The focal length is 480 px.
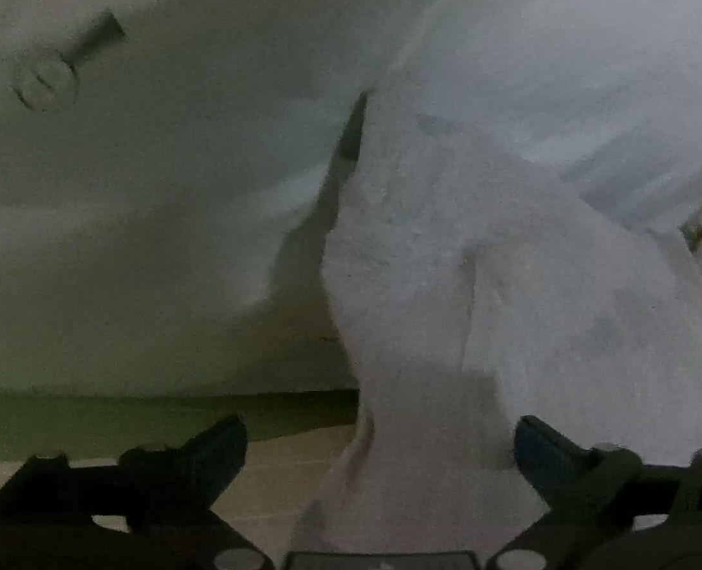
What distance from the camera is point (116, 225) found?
0.220m

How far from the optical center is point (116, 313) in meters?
0.280

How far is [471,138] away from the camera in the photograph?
23.2 centimetres

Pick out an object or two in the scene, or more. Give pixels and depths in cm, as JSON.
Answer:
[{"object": "round fitting", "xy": [48, 82], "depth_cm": 15.9}]

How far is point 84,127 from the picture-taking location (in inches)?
7.03

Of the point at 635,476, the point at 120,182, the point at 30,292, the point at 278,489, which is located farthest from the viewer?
the point at 278,489

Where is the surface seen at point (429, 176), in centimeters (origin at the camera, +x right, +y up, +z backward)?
(3.4, 4.8, -20.4)

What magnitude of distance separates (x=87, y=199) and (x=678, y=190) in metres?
0.402

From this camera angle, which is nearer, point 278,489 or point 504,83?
point 504,83

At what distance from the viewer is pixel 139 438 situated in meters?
0.348

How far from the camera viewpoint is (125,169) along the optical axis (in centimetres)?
20.0

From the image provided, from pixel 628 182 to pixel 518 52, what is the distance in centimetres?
14.1

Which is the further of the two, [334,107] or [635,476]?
[334,107]

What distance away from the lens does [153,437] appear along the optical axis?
1.162 feet

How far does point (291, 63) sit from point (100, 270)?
0.505 ft

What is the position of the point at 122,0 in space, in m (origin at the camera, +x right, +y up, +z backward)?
(-0.096, 0.116, -0.152)

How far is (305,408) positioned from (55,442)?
0.753 feet

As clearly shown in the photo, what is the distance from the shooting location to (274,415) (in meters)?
0.414
